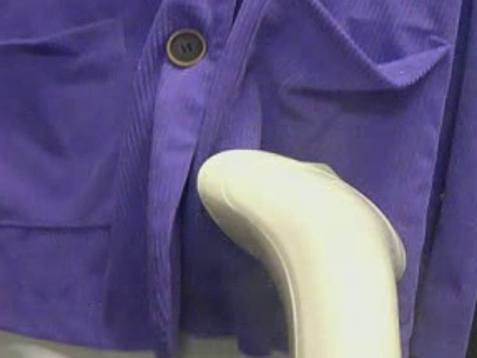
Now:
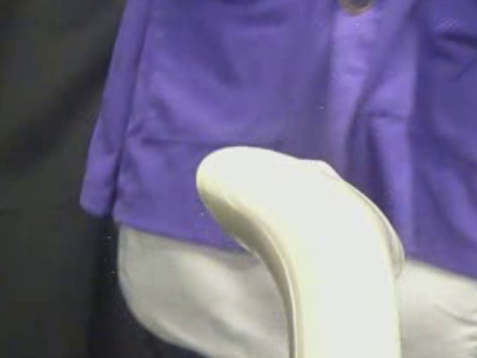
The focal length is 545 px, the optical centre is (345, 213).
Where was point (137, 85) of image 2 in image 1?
out of view
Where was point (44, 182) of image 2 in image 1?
out of view
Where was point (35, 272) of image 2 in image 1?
out of view
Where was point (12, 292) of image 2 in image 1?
out of view
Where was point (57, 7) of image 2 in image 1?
out of view
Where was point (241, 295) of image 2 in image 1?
out of view
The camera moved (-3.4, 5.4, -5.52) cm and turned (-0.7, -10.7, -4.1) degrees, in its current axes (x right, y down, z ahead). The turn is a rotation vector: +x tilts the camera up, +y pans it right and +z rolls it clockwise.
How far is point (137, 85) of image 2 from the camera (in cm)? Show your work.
Same point in image 1: out of view, so can't triangulate
Depth ≈ 41.3 cm
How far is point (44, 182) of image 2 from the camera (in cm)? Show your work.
Same point in image 1: out of view, so can't triangulate
Depth ≈ 88.1 cm
